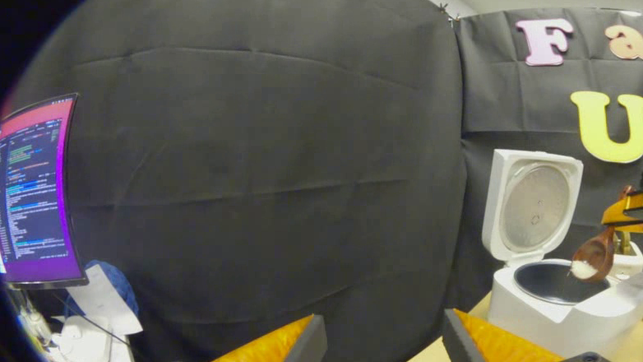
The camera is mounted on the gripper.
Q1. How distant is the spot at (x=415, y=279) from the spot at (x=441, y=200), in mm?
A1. about 396 millimetres

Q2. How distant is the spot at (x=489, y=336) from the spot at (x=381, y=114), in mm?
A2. about 840 millimetres

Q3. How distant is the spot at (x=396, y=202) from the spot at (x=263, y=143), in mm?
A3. about 519 millimetres

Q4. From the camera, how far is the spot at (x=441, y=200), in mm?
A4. about 1021 millimetres

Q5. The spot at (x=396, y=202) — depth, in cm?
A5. about 88.8 centimetres

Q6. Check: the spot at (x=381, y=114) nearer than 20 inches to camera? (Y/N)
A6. N

